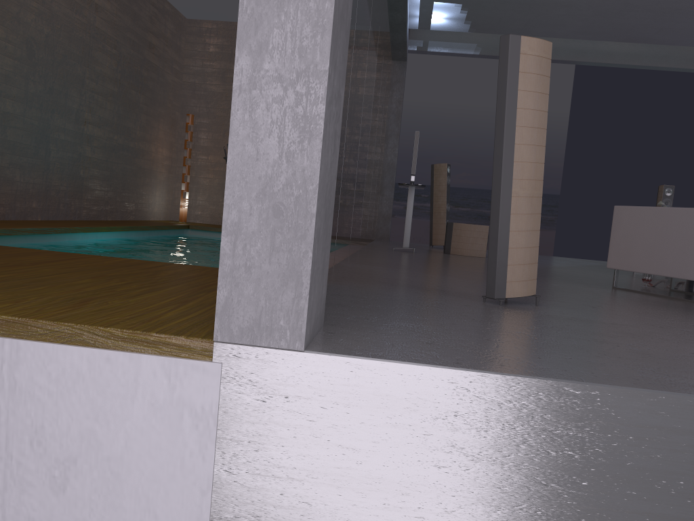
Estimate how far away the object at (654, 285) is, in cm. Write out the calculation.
Edge pixels: (642, 281), (666, 282)
Real size ≈ 23.3 cm
Size in the image = √((666 − 642)² + (282 − 281)²) = 24 px
Focal length ≈ 600 px
Depth = focal length × real size / size in the image = 600 × 23.3 / 24 = 582.5 cm
